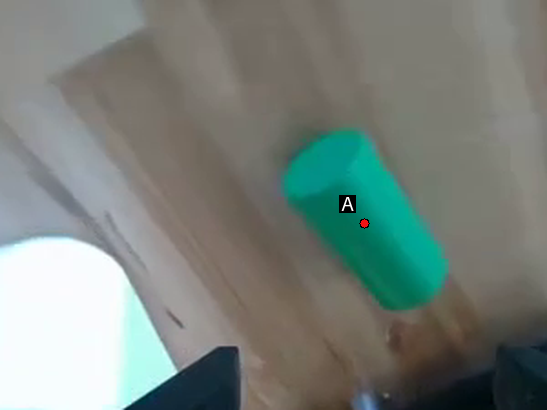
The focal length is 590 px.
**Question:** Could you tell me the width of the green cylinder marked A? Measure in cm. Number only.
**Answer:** 3.0

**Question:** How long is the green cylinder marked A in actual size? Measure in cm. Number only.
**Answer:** 7.0

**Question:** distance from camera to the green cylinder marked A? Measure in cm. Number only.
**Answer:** 18.8

